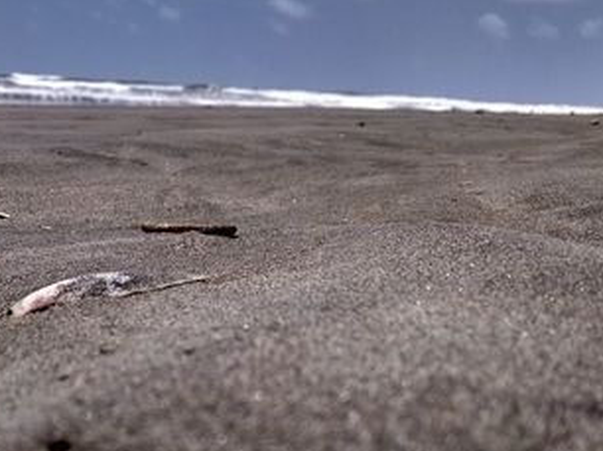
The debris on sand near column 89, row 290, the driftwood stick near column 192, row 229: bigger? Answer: The debris on sand
